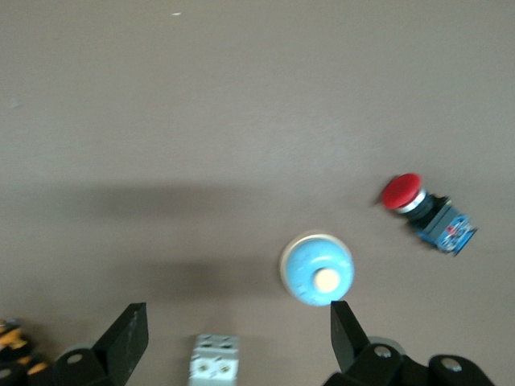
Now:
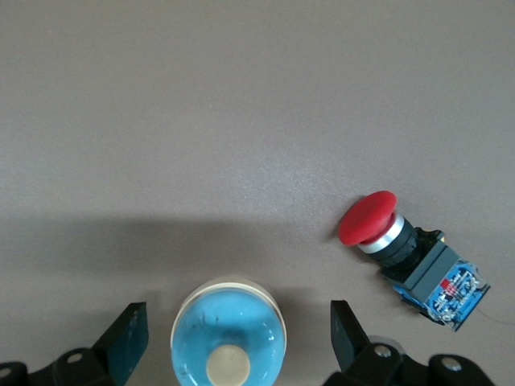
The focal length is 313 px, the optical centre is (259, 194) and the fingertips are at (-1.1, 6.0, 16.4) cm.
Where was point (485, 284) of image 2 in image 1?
[475, 227]
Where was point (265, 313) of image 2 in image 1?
[341, 250]
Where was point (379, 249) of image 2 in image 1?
[409, 210]
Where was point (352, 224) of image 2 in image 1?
[393, 195]
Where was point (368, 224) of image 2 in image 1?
[403, 195]
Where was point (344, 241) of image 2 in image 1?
[387, 206]
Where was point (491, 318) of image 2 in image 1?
[478, 247]
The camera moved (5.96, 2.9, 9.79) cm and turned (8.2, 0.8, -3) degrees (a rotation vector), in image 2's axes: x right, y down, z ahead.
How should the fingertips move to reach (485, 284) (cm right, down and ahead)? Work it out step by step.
Match in image 1: (475, 227)
Lens distortion: small, but the point shifts too little to triangulate reliably
Estimated depth: about 16.7 cm
Right of the camera: about 12.3 cm
Down from the camera: about 4.9 cm
From the fingertips = (right, down, depth) - fingertips = (12.3, 4.9, 16.7) - (-1.1, 6.0, 16.4) = (13.4, -1.1, 0.3) cm
If I closed now, would that point be between the fingertips? no
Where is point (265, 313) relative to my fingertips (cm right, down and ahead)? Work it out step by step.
Match in image 1: (341, 250)
Lens distortion: small
Without the rotation = (341, 250) rotated by (-8.2, -0.8, 3) degrees = (335, 302)
Shift in x = 335 - 265 = 70 px
Pixels from centre = 335 - 259 = 76 px
Depth = (focal length * move right - pixels from centre * move ahead) / shift = (313 * 5.96 - 76 * 9.79) / 70 = (1865.48 - 744.04) / 70 = 1121.44 / 70 = 16.0 cm
Right of the camera = (x - centre x) * depth / focal length = (265 - 259) * 16.0 / 313 = 0.3 cm
Down from the camera = (y - centre y) * depth / focal length = (313 - 194) * 16.0 / 313 = 6.1 cm
From the fingertips = (right, down, depth) - fingertips = (0.3, 6.1, 16.0) - (-1.1, 6.0, 16.4) = (1.4, 0.1, -0.4) cm
If I closed now, would that point be between the fingertips? yes
